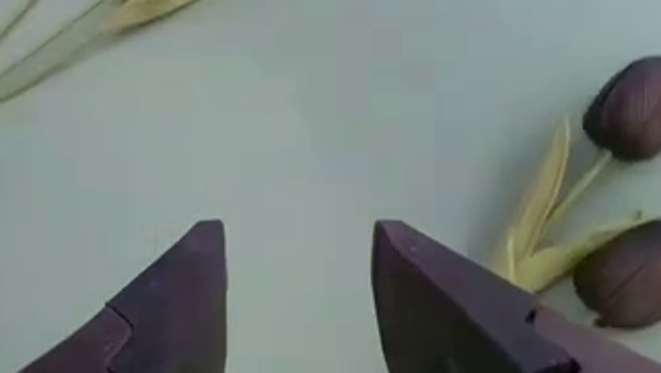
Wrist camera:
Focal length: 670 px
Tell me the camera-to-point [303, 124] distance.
35.2 cm
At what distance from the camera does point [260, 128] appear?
35.8 cm
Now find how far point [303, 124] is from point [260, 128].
2.4 cm
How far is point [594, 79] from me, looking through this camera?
32.0 cm
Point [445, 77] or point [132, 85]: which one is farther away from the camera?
point [132, 85]
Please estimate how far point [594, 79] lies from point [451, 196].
8.5 cm
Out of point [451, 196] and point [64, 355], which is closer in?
point [64, 355]
